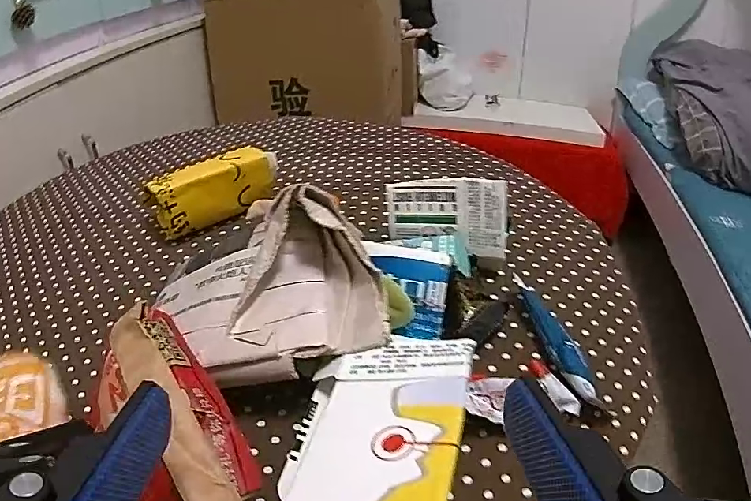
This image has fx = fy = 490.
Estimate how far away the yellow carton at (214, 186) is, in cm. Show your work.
Actual size ≈ 4.9 cm
Edge pixels: (204, 160), (227, 220)
Size in pixels = sqrt((227 - 204)^2 + (220 - 160)^2) = 64 px
Depth = focal length * actual size / size in pixels = 490 * 4.9 / 64 = 37.5 cm
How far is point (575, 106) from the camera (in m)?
1.62
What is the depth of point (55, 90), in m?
0.72
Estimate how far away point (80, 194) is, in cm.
43.5
